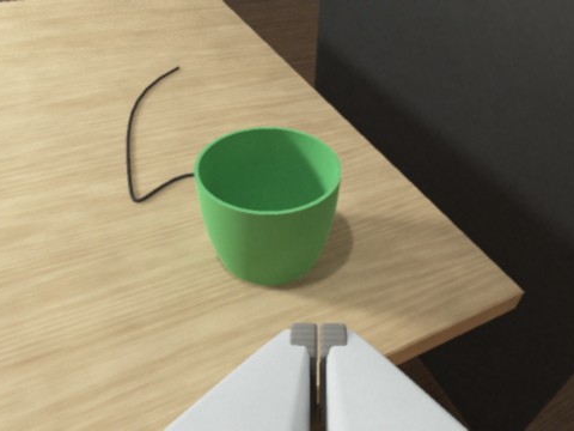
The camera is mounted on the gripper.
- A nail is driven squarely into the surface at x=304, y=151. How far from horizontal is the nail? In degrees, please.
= 1
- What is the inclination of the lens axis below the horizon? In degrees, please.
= 42
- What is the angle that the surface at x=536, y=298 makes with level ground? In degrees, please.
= 90
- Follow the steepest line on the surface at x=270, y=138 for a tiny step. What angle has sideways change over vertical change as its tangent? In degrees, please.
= 1
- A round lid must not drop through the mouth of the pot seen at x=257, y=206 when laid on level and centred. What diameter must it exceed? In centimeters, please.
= 11.9
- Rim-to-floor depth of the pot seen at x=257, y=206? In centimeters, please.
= 9.6
